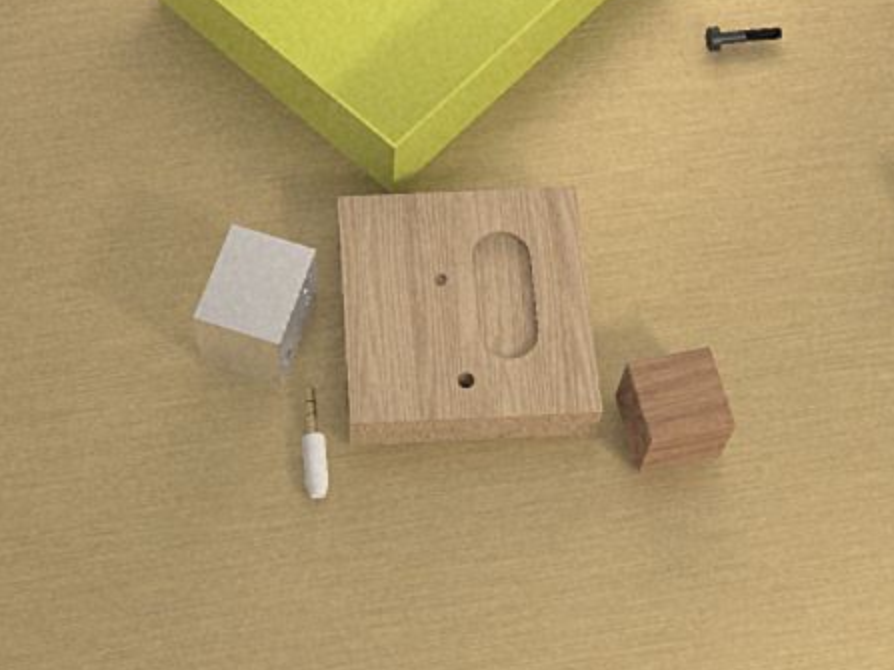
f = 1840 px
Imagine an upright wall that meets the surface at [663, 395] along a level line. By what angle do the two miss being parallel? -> 90°.
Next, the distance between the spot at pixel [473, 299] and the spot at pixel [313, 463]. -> 5in.
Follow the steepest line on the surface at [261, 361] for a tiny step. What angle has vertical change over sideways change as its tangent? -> 90°.
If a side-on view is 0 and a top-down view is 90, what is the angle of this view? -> 65°.
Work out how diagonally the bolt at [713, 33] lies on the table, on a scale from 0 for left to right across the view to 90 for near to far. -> 8°.
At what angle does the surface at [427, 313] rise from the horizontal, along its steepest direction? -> 0°.
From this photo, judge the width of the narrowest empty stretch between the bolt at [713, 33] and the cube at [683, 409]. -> 9in.
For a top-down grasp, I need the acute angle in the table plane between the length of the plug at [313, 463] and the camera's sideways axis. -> 84°.
